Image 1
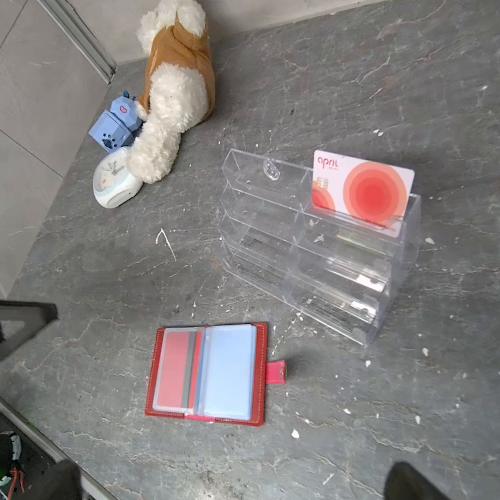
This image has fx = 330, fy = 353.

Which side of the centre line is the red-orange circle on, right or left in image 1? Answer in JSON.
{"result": "right"}
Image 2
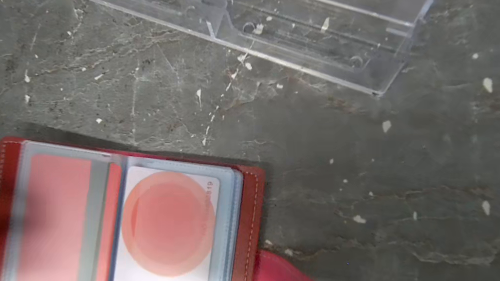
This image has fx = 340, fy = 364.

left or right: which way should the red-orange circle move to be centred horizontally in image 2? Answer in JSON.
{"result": "right"}
